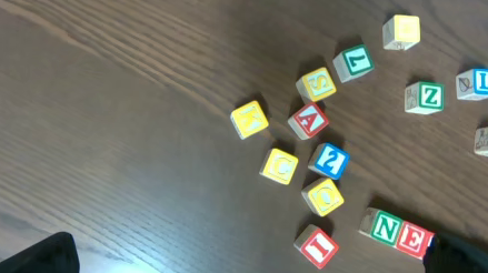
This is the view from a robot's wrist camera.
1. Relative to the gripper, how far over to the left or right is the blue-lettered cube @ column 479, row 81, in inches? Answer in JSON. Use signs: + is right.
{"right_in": 10.4}
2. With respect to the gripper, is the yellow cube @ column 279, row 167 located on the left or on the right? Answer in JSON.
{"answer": "right"}
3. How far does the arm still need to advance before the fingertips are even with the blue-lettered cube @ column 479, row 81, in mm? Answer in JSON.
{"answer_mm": 320}
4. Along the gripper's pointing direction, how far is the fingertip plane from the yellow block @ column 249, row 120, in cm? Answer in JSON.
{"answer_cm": 27.1}
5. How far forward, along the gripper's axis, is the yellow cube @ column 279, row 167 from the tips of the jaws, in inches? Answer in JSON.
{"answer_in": 9.7}
